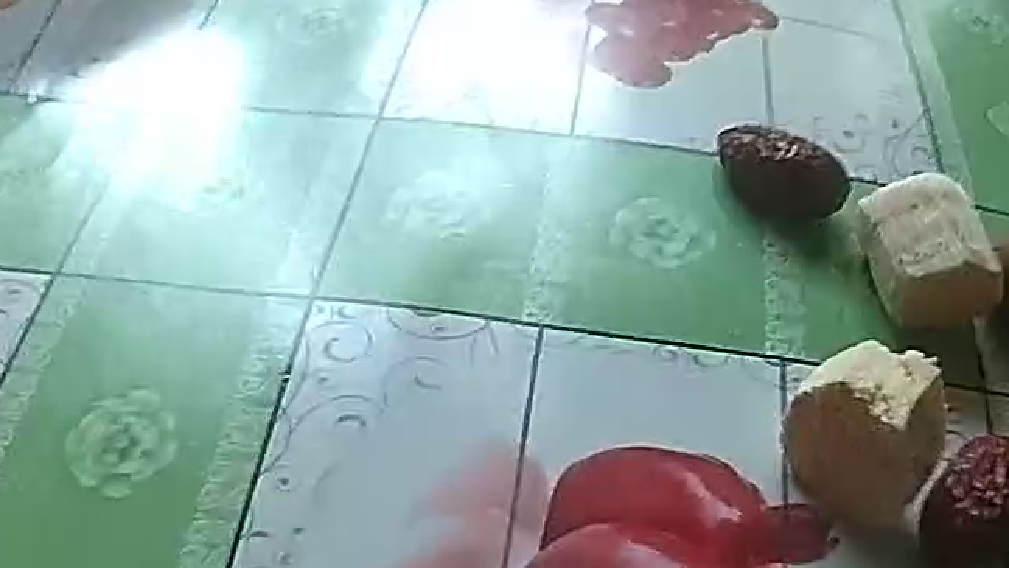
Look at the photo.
Q: Would swinging the camera right bring the pale crumbly chunk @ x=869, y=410 closer to the middle of the image?
A: Yes
Q: If the camera panned left, would the pale crumbly chunk's distance from the centre of the view grow?
A: Yes
